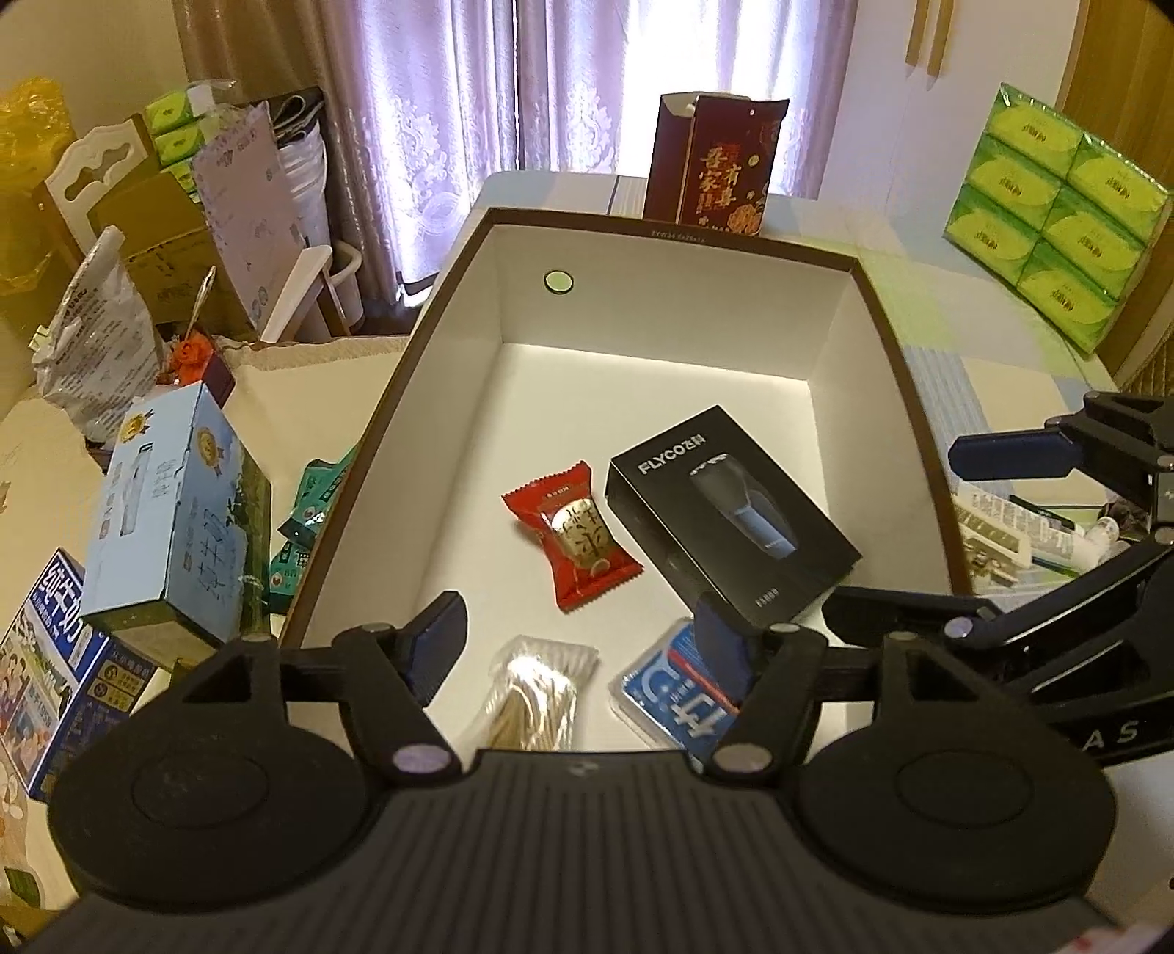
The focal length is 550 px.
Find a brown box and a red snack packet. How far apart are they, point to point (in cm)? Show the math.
Brown box: pixel (715, 144), depth ≈ 38.3 cm
Red snack packet: pixel (556, 505), depth ≈ 28.1 cm
Offset in the image plane ≈ 31.0 cm
Depth offset = 38.3 - 28.1 = 10.2 cm
Straight-line distance = √(offset in the image plane² + depth offset²) = √(31.0² + 10.2²) = 32.6 cm
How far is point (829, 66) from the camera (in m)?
0.936
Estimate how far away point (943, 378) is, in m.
0.403
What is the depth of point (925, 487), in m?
0.206
